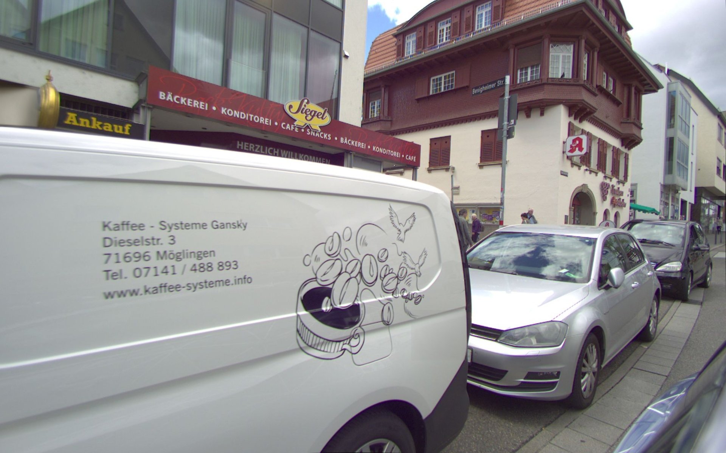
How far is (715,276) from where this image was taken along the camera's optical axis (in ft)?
34.3

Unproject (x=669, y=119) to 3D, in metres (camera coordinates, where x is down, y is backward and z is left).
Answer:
(-6.77, -25.56, -21.18)

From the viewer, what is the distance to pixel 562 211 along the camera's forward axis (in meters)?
15.4

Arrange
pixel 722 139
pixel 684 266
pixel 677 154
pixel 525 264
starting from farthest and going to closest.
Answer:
pixel 722 139 > pixel 677 154 > pixel 684 266 > pixel 525 264

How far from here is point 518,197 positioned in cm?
1646

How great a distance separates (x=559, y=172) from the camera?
15313 mm

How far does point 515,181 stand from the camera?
54.4 feet

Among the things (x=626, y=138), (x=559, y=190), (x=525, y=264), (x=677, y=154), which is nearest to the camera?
(x=525, y=264)

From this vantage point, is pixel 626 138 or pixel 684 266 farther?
pixel 626 138

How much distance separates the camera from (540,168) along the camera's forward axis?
15845 millimetres

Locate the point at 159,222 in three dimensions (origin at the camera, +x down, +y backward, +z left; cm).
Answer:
(0, -124, 66)

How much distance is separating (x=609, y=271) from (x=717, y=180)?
42.9 metres

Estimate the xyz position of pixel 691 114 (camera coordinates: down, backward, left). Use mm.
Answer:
(-7425, -26907, -23848)

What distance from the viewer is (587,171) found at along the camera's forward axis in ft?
55.6

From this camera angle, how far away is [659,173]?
2506 centimetres

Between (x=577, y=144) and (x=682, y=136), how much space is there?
17.1 m

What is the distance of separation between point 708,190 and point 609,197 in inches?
1021

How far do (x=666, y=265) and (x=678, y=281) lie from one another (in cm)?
42

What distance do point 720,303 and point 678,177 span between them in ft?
78.4

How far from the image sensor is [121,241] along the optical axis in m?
1.11

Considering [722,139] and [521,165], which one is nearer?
[521,165]

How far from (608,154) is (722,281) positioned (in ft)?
34.0
